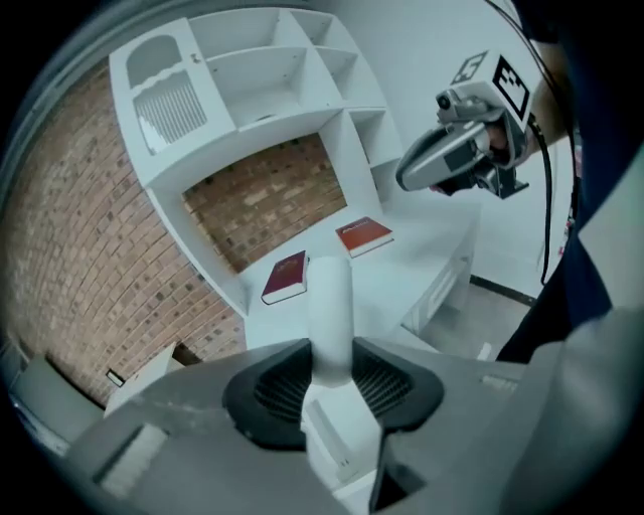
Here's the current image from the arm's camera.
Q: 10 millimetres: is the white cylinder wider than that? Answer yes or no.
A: Yes.
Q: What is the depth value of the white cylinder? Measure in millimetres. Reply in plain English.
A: Around 101 millimetres.
